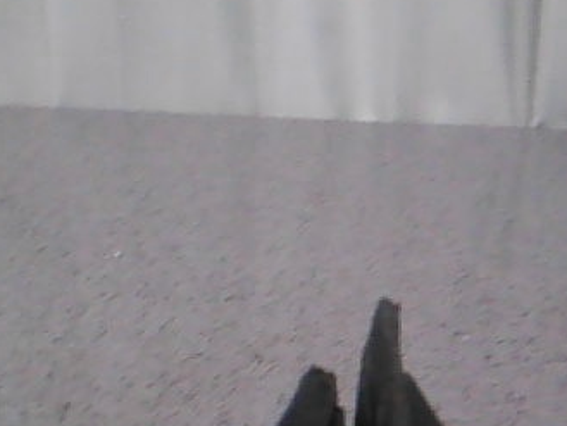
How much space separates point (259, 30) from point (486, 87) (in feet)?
0.717

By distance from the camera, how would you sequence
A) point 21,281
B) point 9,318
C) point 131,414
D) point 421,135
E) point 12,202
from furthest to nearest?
1. point 421,135
2. point 12,202
3. point 21,281
4. point 9,318
5. point 131,414

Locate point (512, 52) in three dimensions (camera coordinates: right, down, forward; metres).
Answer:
(0.213, -0.149, 0.776)

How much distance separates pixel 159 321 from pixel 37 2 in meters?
0.444

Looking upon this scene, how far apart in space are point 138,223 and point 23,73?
1.026 feet

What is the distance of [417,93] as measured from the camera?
2.607 feet

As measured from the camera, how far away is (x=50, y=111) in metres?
0.802

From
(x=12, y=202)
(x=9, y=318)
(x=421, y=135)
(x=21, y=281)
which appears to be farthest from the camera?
(x=421, y=135)

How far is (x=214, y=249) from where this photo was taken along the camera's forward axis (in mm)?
517

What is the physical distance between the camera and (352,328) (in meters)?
0.428

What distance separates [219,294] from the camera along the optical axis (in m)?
0.462

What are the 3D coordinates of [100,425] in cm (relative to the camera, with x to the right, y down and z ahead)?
(-7.4, 8.7, 35.3)

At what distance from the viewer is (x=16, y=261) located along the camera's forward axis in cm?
49.8

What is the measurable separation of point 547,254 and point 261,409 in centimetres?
24.3

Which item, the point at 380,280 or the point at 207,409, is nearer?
the point at 207,409

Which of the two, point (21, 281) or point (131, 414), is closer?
point (131, 414)

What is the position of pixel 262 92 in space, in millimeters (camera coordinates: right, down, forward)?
(-19, -113, 802)

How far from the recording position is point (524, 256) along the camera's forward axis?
1.691ft

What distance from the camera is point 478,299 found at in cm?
46.0

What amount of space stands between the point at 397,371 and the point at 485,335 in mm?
322

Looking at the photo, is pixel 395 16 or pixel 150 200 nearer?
pixel 150 200

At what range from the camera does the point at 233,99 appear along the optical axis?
0.805 meters

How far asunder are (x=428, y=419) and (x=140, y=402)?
0.283 meters
